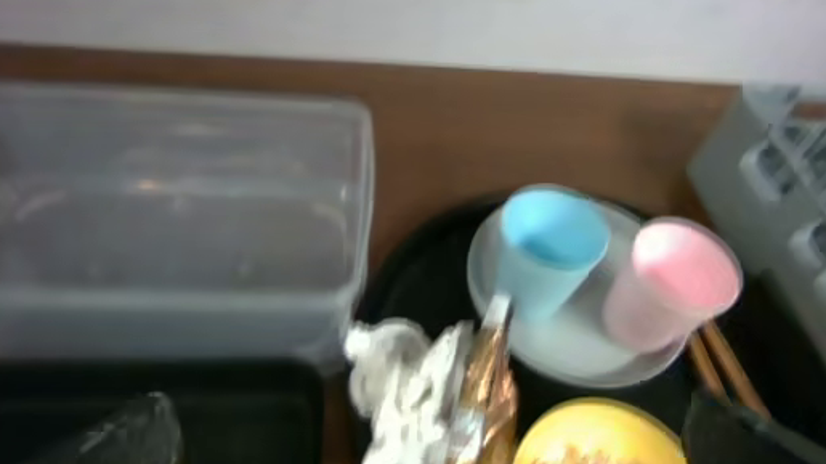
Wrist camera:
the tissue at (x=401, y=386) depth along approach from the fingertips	18 cm.
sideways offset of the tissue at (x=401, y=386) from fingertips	2 cm to the left.
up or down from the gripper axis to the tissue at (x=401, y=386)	Down.
